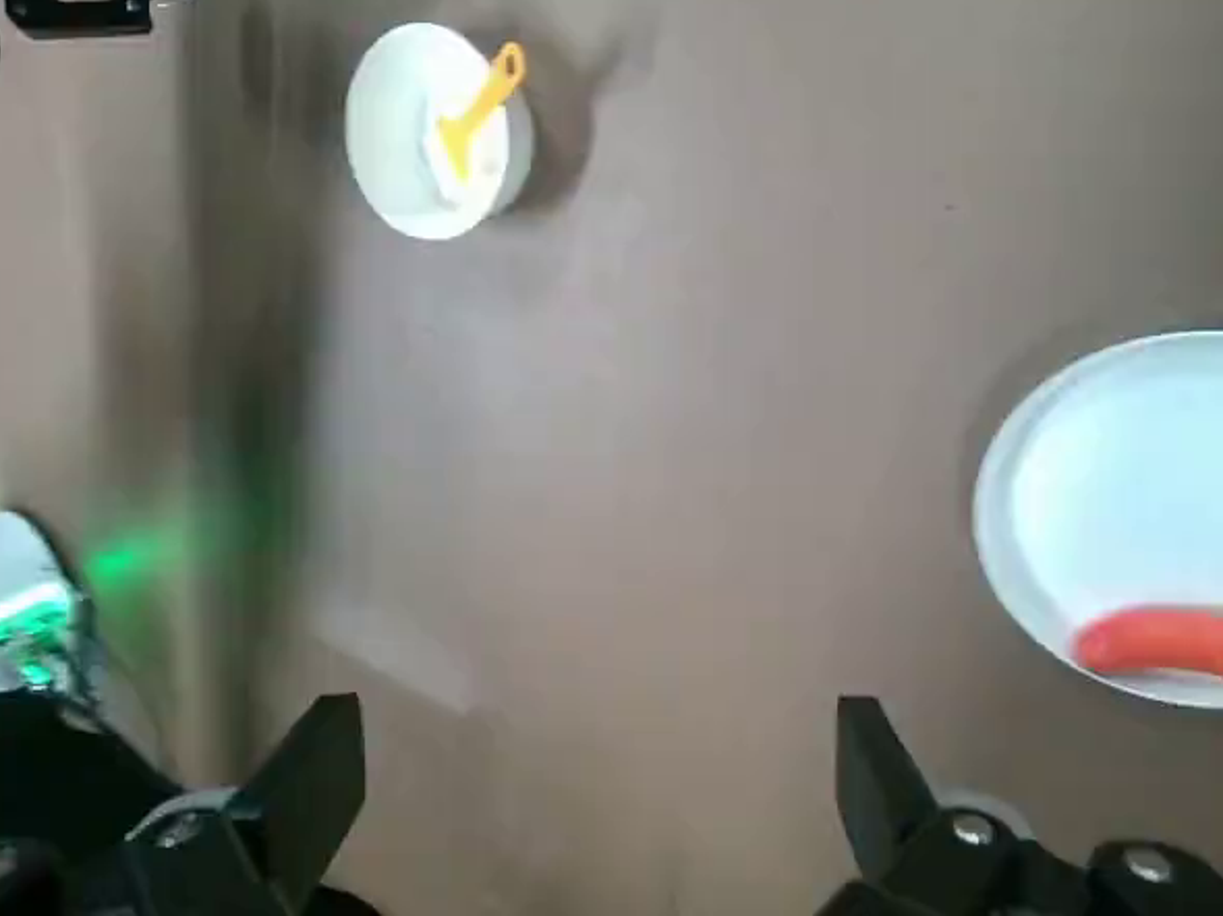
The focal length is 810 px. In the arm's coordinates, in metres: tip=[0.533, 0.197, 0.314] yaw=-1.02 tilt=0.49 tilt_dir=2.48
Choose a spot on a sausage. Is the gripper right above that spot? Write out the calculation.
Sausage: pixel (1151, 637)
Spot straight below the gripper: (901, 375)
Offset right in the image ~ 0.128 m
Offset up in the image ~ -0.110 m
Image right, in the arm's axes = (cos(yaw), sin(yaw)) = (cos(-1.02), sin(-1.02)) = (0.523, -0.852)
Image up, in the arm's axes = (-sin(yaw), cos(yaw)) = (0.852, 0.523)
Move = offset right * image right + offset up * image up = 0.128 * (0.523, -0.852) + (-0.110) * (0.852, 0.523) = (-0.027, -0.167) m
New position = tip + move = (0.533, 0.197) + (-0.027, -0.167) = (0.506, 0.030) m
Distance to move = sqrt((-0.027)**2 + (-0.167)**2) = 0.169 m
Lined up (within 0.02 m)? 0.169 >= 0.02, so no
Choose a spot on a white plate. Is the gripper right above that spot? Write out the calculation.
White plate: pixel (1147, 481)
Spot straight below the gripper: (901, 375)
Offset right in the image ~ 0.119 m
Offset up in the image ~ -0.041 m
Image right, in the arm's axes = (cos(yaw), sin(yaw)) = (cos(-1.02), sin(-1.02)) = (0.523, -0.852)
Image up, in the arm's axes = (-sin(yaw), cos(yaw)) = (0.852, 0.523)
Move = offset right * image right + offset up * image up = 0.119 * (0.523, -0.852) + (-0.041) * (0.852, 0.523) = (0.027, -0.123) m
New position = tip + move = (0.533, 0.197) + (0.027, -0.123) = (0.560, 0.074) m
Distance to move = sqrt(0.027**2 + (-0.123)**2) = 0.126 m
Lined up (within 0.02 m)? 0.126 >= 0.02, so no
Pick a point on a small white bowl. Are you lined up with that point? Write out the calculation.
Small white bowl: pixel (423, 71)
Spot straight below the gripper: (901, 375)
Offset right in the image ~ -0.281 m
Offset up in the image ~ 0.165 m
Image right, in the arm's axes = (cos(yaw), sin(yaw)) = (cos(-1.02), sin(-1.02)) = (0.523, -0.852)
Image up, in the arm's axes = (-sin(yaw), cos(yaw)) = (0.852, 0.523)
Move = offset right * image right + offset up * image up = -0.281 * (0.523, -0.852) + 0.165 * (0.852, 0.523) = (-0.006, 0.326) m
New position = tip + move = (0.533, 0.197) + (-0.006, 0.326) = (0.527, 0.523) m
Distance to move = sqrt((-0.006)**2 + 0.326**2) = 0.326 m
Lined up (within 0.02 m)? 0.326 >= 0.02, so no
